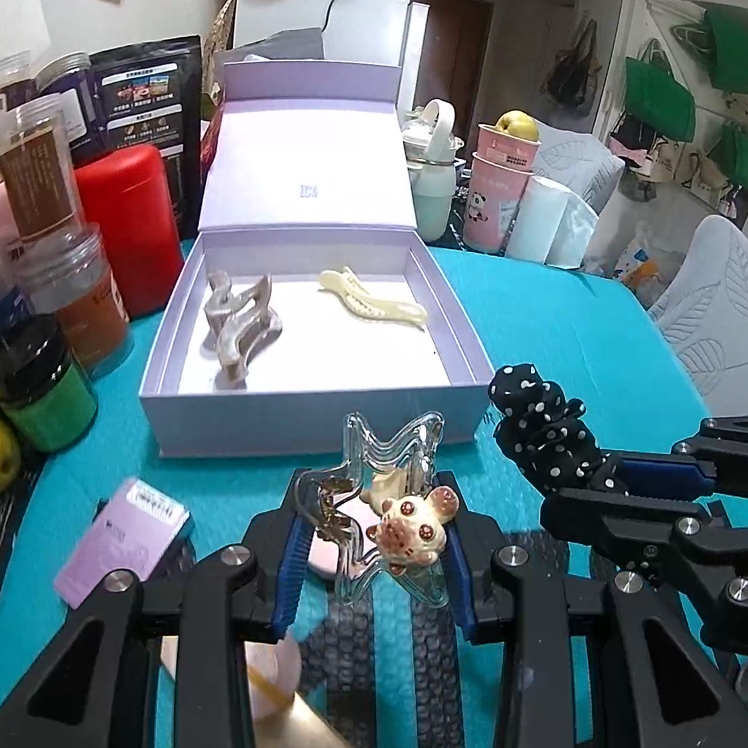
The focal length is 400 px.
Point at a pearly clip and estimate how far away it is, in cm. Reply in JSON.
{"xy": [344, 284], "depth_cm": 36.4}
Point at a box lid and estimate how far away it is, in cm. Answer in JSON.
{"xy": [308, 141], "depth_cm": 39.1}
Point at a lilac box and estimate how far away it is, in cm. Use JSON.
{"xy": [308, 188], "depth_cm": 37.5}
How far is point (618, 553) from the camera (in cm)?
9.0
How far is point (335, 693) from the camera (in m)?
0.151
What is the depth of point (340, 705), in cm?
14.6
